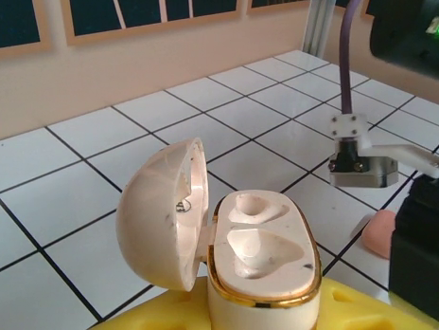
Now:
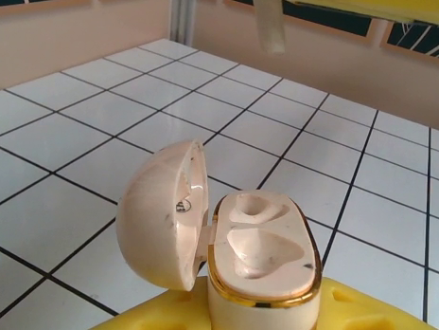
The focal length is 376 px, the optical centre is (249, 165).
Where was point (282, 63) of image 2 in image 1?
[414, 80]
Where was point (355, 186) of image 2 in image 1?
out of view
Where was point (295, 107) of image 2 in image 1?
[426, 127]
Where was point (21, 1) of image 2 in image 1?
[187, 16]
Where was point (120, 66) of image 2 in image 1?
[257, 74]
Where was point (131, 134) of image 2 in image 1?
[266, 138]
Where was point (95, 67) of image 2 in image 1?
[235, 74]
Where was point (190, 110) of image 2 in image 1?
[319, 121]
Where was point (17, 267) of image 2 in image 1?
hidden
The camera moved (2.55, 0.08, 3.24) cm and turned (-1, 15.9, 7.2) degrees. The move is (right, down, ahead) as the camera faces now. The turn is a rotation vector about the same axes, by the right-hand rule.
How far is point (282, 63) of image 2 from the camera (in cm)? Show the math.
Same point in image 1: (414, 80)
Lens distortion: small
Without the rotation = (414, 80) rotated by (1, -15.9, -7.2) degrees = (290, 67)
Parallax in x = 290 − 282 = 8 px, too small to triangulate
Depth ≈ 82.6 cm
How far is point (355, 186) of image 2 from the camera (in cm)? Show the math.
Same point in image 1: out of view, so can't triangulate
Depth ≈ 49.1 cm
